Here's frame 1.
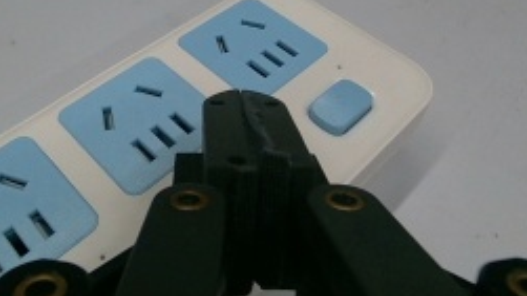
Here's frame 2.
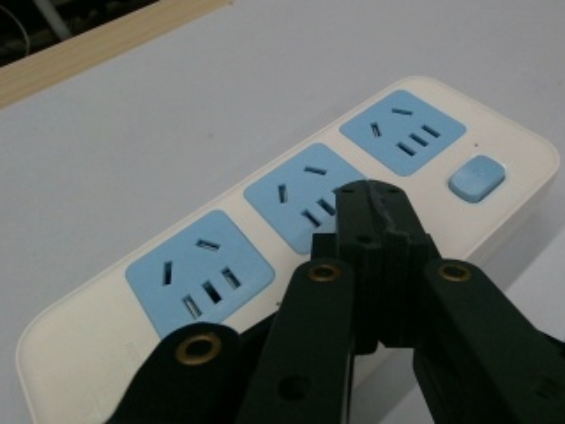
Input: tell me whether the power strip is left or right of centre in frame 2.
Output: right
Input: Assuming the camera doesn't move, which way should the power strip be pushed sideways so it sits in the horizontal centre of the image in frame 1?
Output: right
